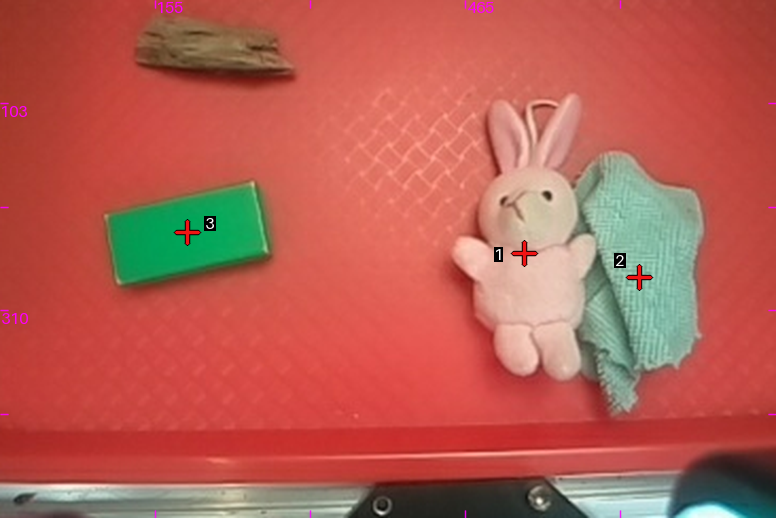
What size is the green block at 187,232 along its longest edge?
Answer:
61mm.
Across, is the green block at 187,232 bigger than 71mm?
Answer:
No.
